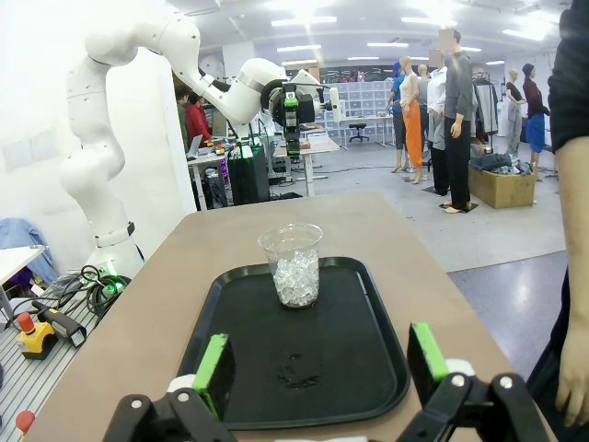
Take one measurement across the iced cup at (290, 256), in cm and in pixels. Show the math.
Real span ≈ 11.6 cm
Opposite edges: (290, 224), (290, 307)
Span in the image = 307 - 224 = 83 px
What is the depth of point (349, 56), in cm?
513.7
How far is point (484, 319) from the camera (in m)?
1.591
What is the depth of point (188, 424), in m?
0.078
